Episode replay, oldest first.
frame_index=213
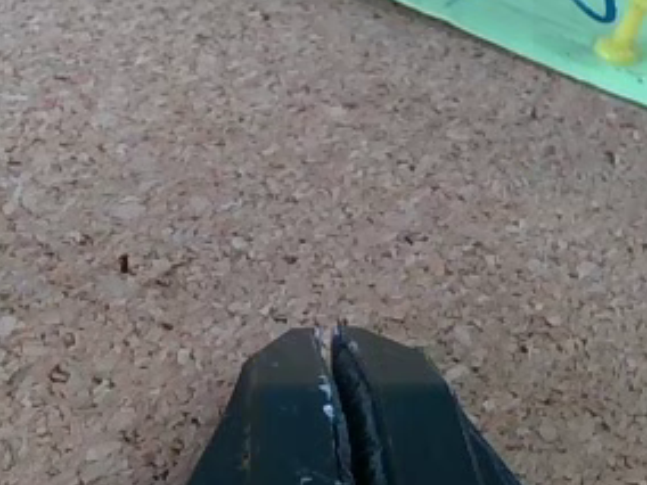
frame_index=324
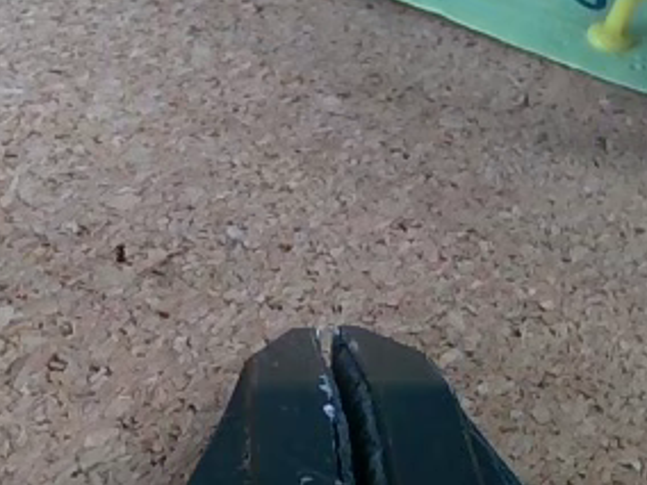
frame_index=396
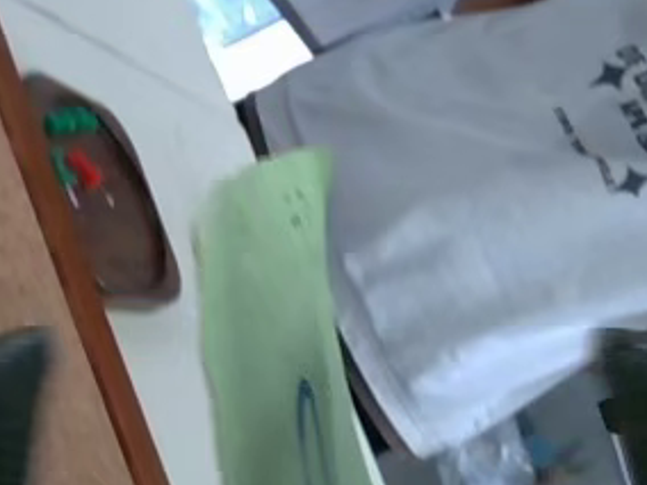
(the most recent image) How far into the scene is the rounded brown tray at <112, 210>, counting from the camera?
Approx. 33.4 centimetres
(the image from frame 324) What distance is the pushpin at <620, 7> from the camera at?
Approx. 16.4 centimetres
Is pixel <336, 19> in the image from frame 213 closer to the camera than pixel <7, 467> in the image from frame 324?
No
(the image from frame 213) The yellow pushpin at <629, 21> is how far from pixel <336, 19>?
Approx. 5.4 centimetres
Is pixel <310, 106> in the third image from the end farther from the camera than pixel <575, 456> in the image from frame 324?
Yes
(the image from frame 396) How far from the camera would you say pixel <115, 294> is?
Approx. 30.6 centimetres
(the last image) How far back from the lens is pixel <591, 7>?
Approx. 84.3 centimetres
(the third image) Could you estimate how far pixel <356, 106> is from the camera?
Approx. 84.8 centimetres
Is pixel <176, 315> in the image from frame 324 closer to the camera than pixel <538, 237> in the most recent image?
Yes
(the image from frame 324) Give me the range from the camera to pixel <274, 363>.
Approx. 9.3 centimetres
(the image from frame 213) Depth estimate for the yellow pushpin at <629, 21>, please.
Approx. 17.0 centimetres
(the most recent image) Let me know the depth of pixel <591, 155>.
Approx. 80.3 centimetres
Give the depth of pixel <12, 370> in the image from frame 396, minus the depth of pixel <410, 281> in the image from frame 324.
-3.2 centimetres
